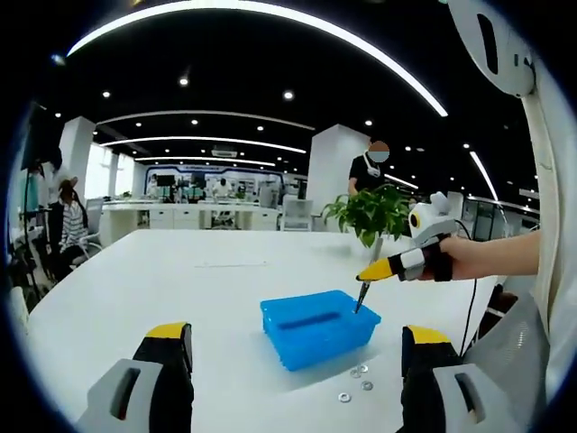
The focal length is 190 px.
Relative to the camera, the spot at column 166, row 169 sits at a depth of 4689 mm.
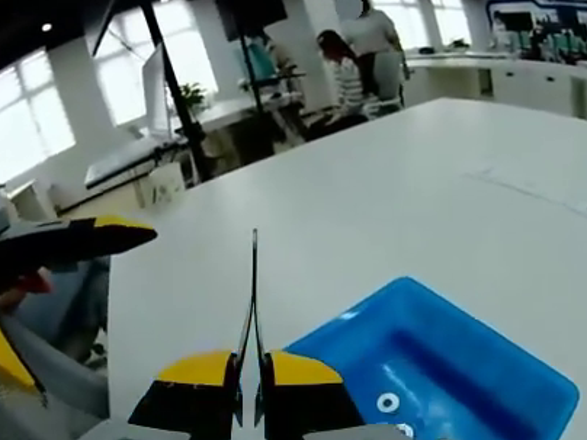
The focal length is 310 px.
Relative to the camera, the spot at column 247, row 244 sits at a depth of 415 mm.
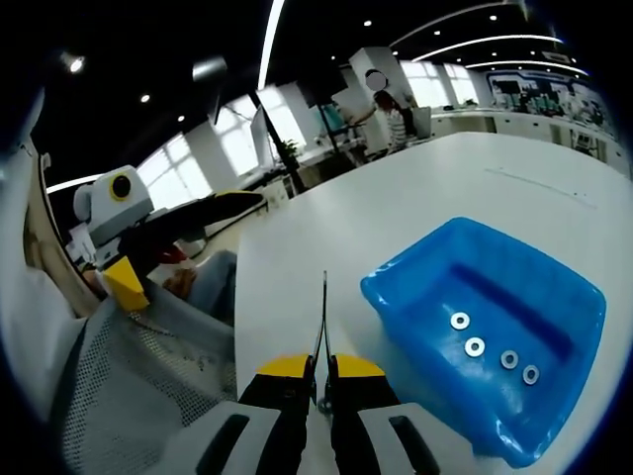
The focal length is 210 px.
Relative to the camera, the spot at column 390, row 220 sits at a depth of 315 mm.
